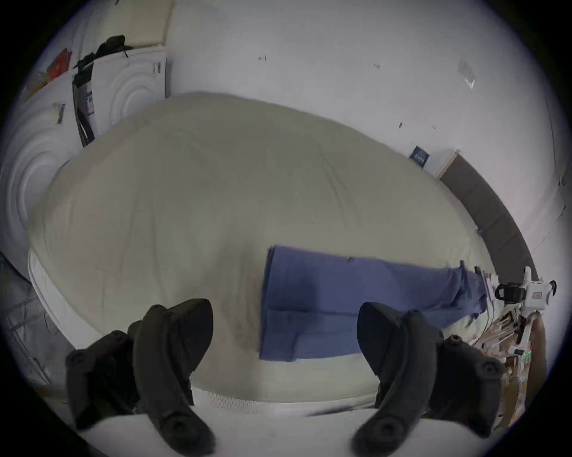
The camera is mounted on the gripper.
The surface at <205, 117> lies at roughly four hundred sixty-three millimetres from the camera.
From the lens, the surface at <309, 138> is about five hundred nineteen millimetres away.
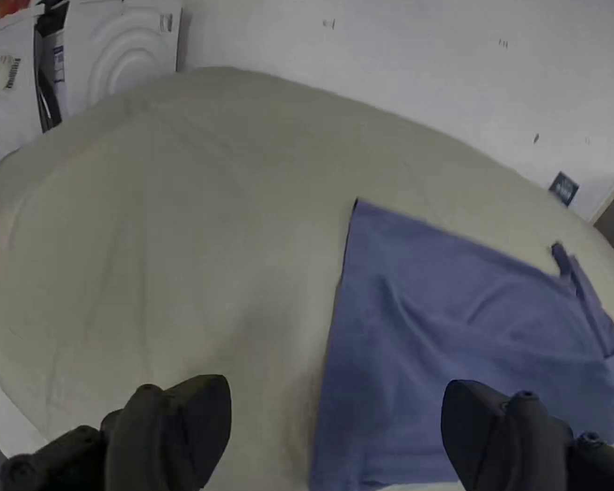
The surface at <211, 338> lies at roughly one hundred ninety-two millimetres from the camera.
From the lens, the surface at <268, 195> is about three hundred twenty-nine millimetres away.
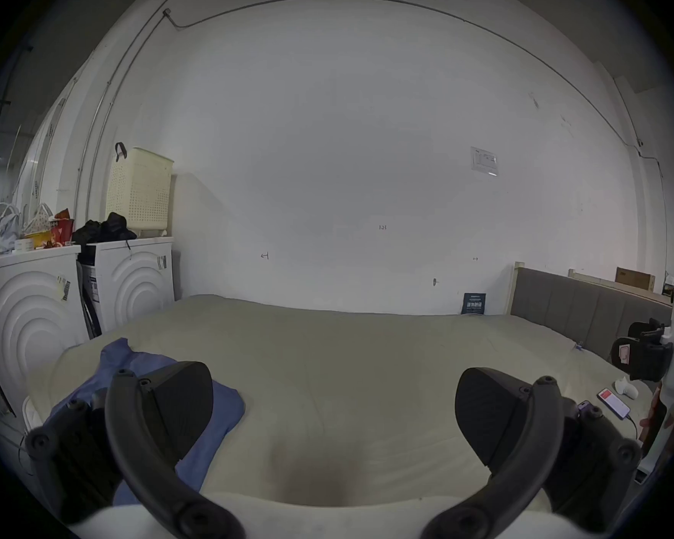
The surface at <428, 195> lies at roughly one thousand one hundred eleven millimetres from the camera.
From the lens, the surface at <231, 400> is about three hundred ninety-seven millimetres away.
